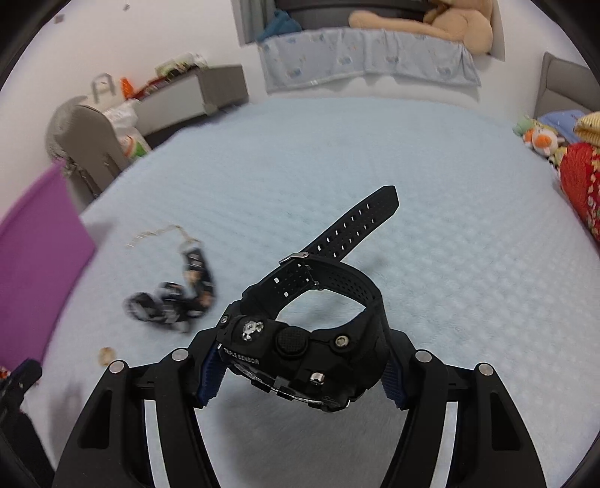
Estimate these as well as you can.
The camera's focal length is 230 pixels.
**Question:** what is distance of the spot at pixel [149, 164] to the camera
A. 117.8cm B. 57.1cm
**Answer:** B. 57.1cm

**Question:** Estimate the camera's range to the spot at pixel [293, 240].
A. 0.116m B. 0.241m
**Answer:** B. 0.241m

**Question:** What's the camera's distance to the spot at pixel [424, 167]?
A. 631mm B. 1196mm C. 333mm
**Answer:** C. 333mm

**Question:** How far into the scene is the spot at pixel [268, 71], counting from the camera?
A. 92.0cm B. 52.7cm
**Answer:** A. 92.0cm

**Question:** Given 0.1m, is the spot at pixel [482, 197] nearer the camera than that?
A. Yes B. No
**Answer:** B. No

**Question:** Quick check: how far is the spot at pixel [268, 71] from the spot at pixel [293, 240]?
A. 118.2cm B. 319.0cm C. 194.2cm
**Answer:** A. 118.2cm

